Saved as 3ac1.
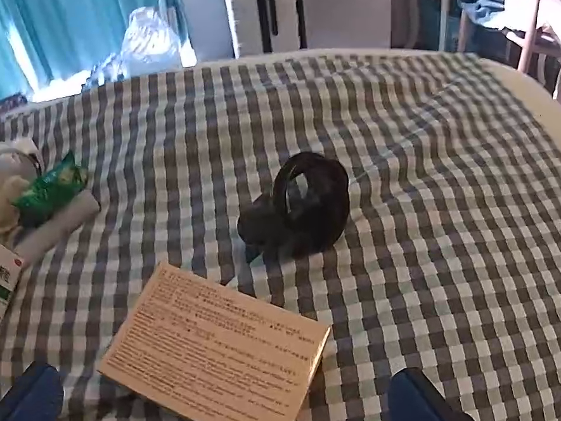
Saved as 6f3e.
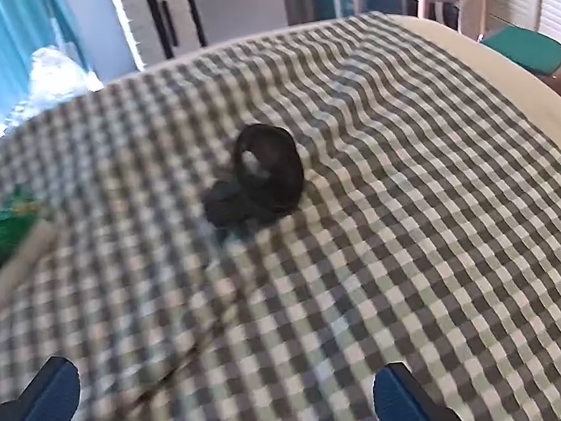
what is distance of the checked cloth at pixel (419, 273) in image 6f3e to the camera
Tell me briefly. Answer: I'd estimate 21.2 centimetres.
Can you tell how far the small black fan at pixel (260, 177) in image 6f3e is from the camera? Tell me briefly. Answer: The depth is 23.7 centimetres.
